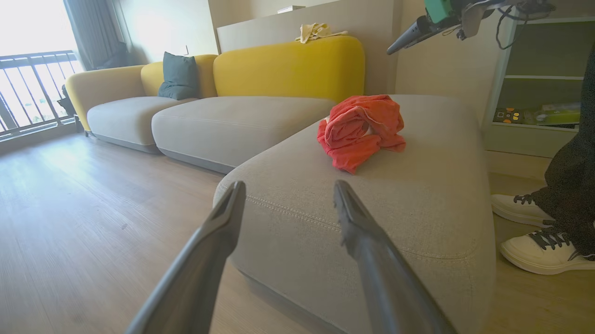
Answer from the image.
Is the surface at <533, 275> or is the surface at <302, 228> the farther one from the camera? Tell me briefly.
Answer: The surface at <533, 275> is the farther one.
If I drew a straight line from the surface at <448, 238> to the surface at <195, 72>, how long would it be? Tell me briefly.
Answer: About 184.9 cm, straight-line.
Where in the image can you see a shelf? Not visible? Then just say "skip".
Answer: <539, 93>
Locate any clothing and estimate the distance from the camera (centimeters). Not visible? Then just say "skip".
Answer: <360, 130>, 46.1 cm
